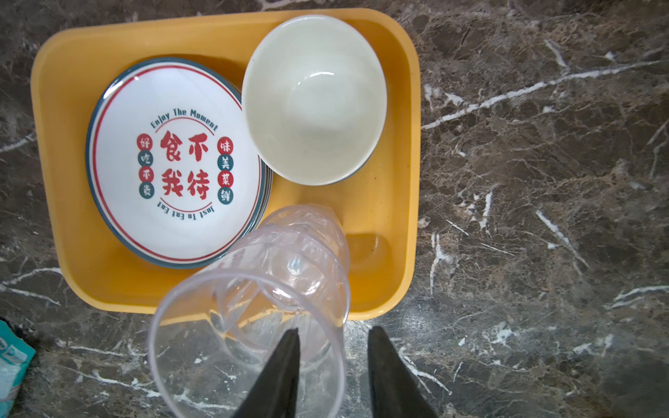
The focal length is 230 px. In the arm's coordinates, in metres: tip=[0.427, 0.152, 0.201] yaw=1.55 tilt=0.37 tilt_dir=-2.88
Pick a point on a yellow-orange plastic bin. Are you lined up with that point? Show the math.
Yellow-orange plastic bin: pixel (398, 181)
Spot straight below the gripper: (334, 326)
Error right in the image ≈ 0.051 m
Error up in the image ≈ 0.058 m
Image right, in the arm's axes = (cos(yaw), sin(yaw)) = (cos(1.55), sin(1.55)) = (0.021, 1.000)
Image up, in the arm's axes = (-sin(yaw), cos(yaw)) = (-1.000, 0.021)
Move = error right × image right + error up × image up = 0.051 × (0.021, 1.000) + 0.058 × (-1.000, 0.021) = (-0.057, 0.052) m
New position = tip + move = (0.427, 0.152) + (-0.057, 0.052) = (0.370, 0.204) m
Distance to move = √((-0.057)² + 0.052²) = 0.077 m
Lined up (within 0.02 m)? 0.077 ≥ 0.02, so no
